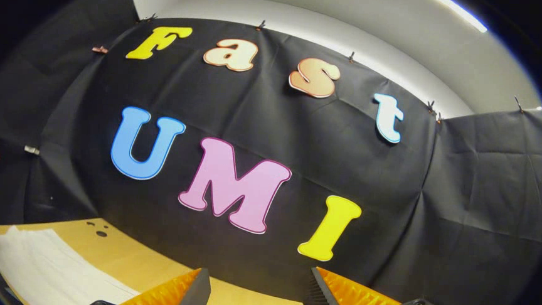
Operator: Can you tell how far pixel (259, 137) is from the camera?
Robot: 754 mm
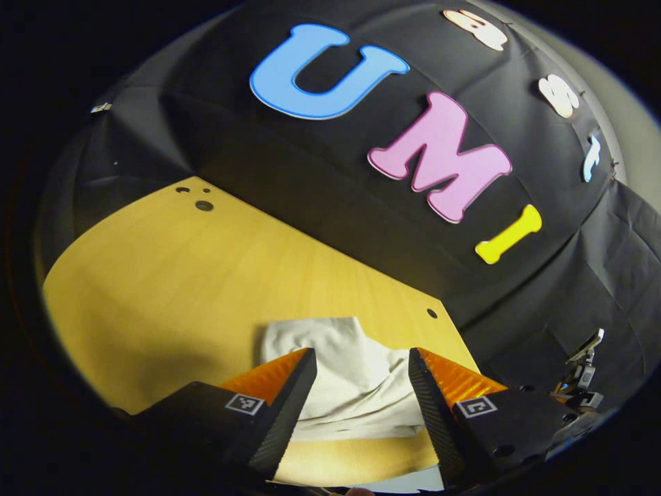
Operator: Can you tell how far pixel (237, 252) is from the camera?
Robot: 499 mm
